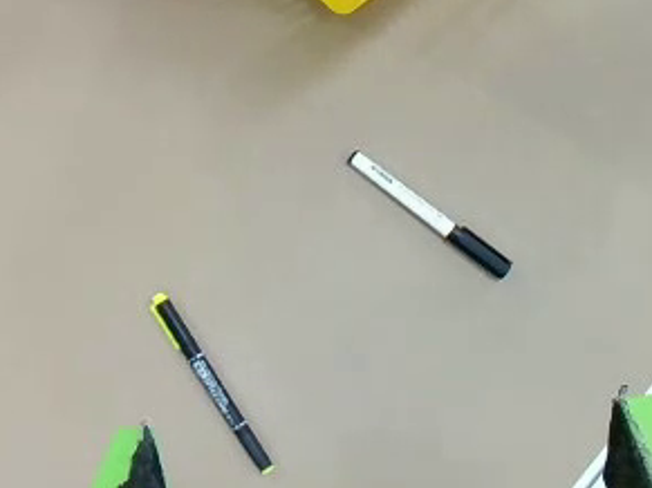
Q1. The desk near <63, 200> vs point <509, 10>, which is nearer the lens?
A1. desk near <63, 200>

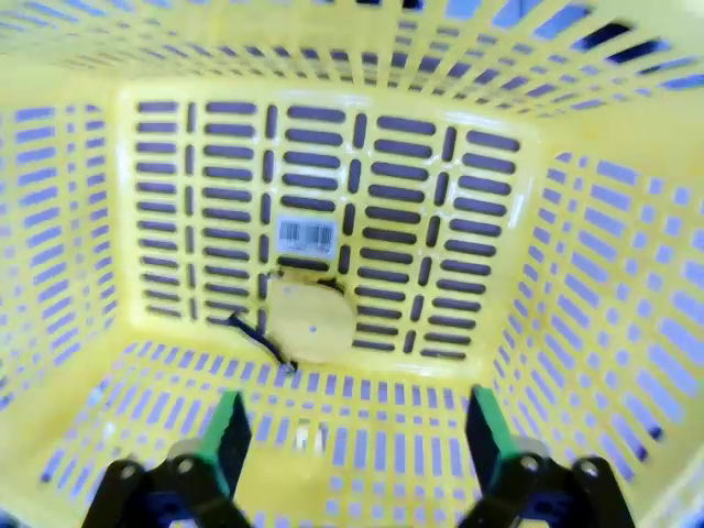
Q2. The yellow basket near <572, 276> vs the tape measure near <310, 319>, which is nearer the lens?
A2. yellow basket

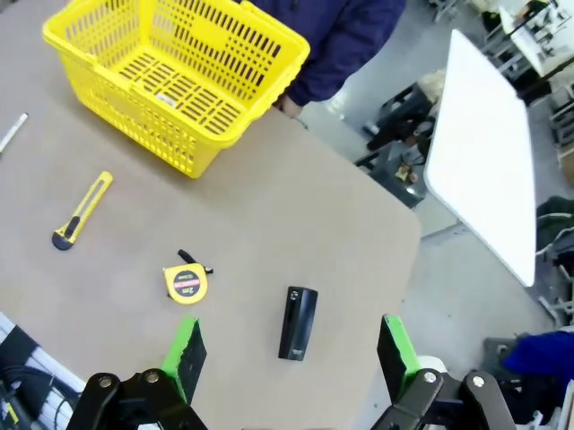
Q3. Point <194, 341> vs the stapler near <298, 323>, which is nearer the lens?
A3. point <194, 341>

